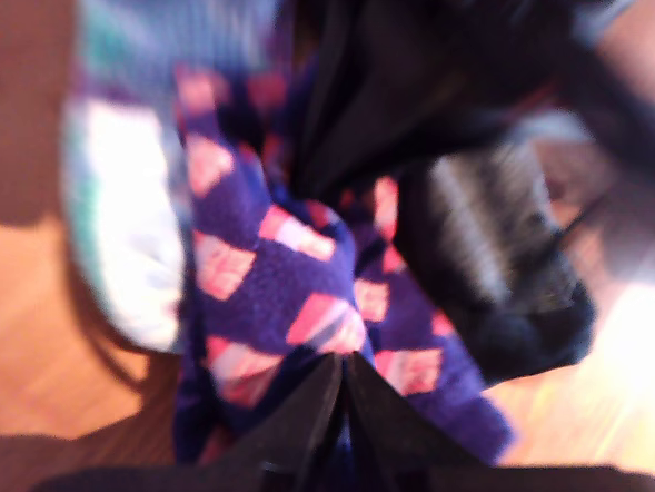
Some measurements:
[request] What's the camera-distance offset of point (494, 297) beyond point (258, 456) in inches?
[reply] 3.6 inches
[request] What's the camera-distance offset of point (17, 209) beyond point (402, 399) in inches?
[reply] 1.9 inches
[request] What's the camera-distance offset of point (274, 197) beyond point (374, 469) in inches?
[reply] 2.5 inches
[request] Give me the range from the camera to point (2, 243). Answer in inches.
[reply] 5.8 inches
